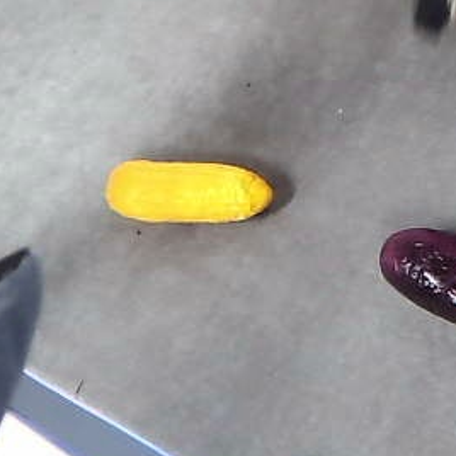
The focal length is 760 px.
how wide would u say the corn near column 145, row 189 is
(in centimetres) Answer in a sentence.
A grasp on the corn near column 145, row 189 requires a jaw opening of about 4.1 cm.
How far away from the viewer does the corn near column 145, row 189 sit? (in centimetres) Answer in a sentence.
Measured from the camera, the corn near column 145, row 189 is 53.0 cm away.
